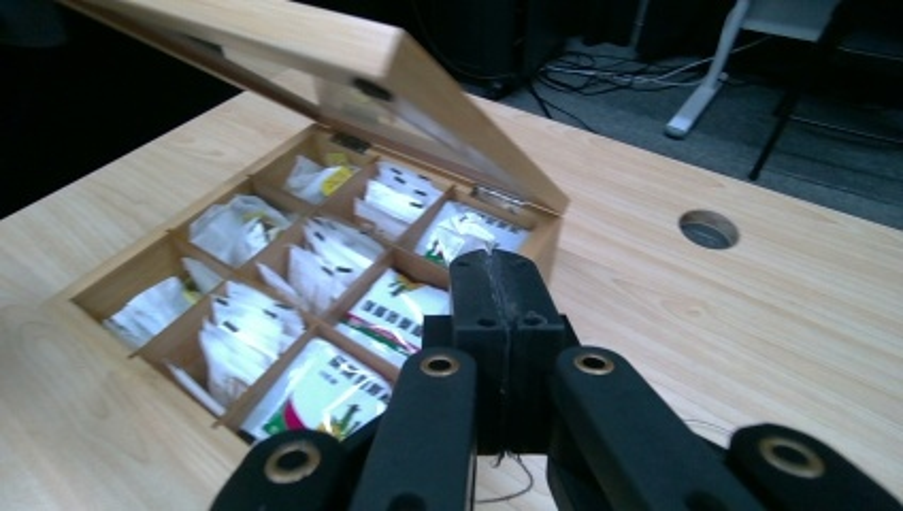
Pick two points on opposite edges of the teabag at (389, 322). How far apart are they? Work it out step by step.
Actual span ≈ 5.0 cm
Endpoints: (369, 348), (420, 283)
Span in pixels = √((420 - 369)² + (348 - 283)²) = 83 px
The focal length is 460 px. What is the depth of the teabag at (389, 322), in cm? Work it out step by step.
Distance = focal length · actual span / span in pixels = 460 · 5.0 / 83 = 27.7 cm
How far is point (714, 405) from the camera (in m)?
0.294
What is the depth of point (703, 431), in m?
0.284
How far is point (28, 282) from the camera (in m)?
0.379
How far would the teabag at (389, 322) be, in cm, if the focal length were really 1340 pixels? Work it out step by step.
Distance = focal length · actual span / span in pixels = 1340 · 5.0 / 83 = 80.7 cm
